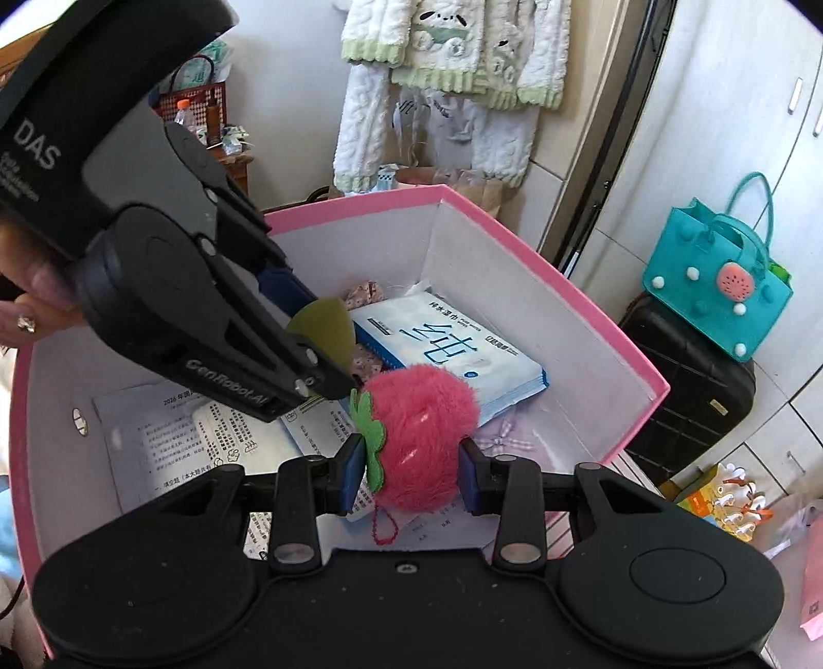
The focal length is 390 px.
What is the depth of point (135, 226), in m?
0.079
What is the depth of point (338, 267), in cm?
26.2
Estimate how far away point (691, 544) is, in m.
0.047
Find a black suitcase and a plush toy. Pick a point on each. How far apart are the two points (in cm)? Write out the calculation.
Black suitcase: pixel (710, 398), depth ≈ 59.9 cm
Plush toy: pixel (412, 414), depth ≈ 13.6 cm
Offset across the image ≈ 62.1 cm
Depth offset = 59.9 - 13.6 = 46.3 cm
Total distance = √(offset across the image² + depth offset²) = √(62.1² + 46.3²) = 77.5 cm
